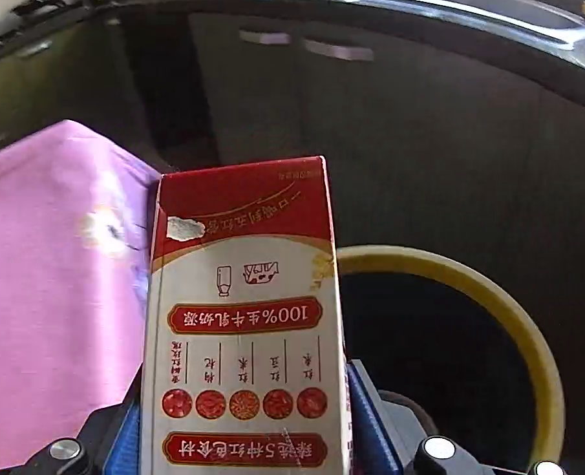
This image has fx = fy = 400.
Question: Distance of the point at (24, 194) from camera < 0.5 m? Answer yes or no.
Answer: yes

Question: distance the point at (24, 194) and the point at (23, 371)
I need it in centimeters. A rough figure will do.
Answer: 21 cm

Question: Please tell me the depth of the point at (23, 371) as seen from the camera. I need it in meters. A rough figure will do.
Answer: 0.18 m

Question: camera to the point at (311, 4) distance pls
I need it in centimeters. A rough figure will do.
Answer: 53 cm

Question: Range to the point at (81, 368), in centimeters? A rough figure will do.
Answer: 18 cm

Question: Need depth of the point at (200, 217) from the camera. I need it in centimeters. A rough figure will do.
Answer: 11 cm

